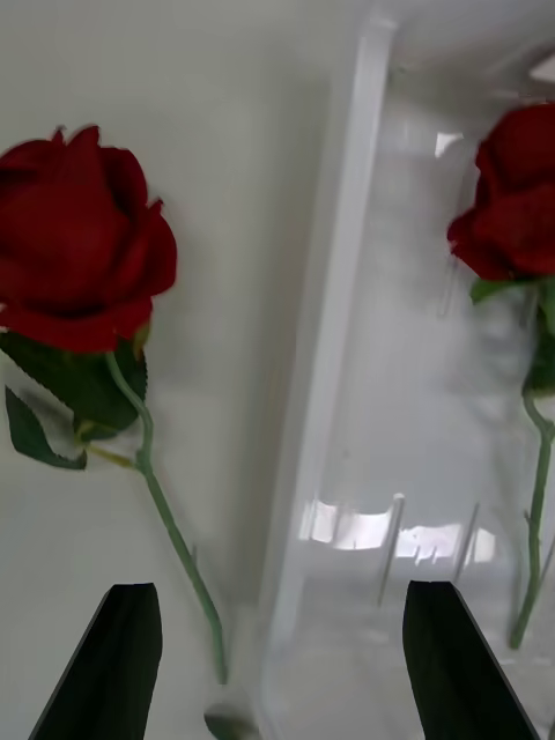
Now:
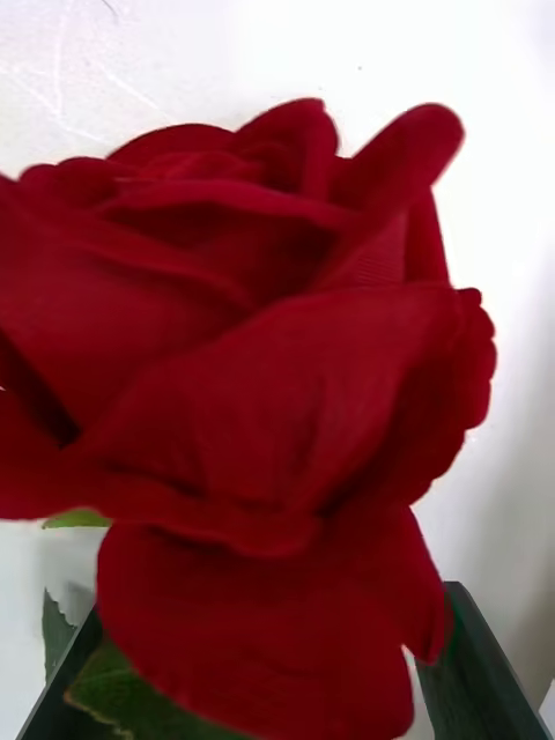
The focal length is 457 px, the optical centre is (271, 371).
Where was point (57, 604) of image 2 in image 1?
[14, 400]
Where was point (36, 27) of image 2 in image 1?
out of view
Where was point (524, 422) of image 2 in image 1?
[260, 280]
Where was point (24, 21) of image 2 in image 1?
out of view
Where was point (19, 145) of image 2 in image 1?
out of view
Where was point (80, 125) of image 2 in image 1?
out of view
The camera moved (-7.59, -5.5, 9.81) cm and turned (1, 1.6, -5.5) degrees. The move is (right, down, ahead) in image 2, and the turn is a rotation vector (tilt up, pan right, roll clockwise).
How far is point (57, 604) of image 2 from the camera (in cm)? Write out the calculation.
Match in image 1: (14, 400)
Lens distortion: small
Corrected for the turn = (14, 400) rotated by (-1, -1.6, 5.5) degrees = (-5, 383)
Disparity in y = 383 - 604 = -221 px
Pixels from centre = 383 - 371 = 12 px
Depth = (focal length × move down - pixels from centre × move ahead) / disparity = (457 × (-5.5) - 12 × 9.81) / (-221) = (-2513.5 - 117.72) / (-221) = -2631.22 / (-221) = 11.9 cm
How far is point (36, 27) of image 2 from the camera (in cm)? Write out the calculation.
Match in image 1: out of view, so can't triangulate
Depth by eye ≈ 8.5 cm
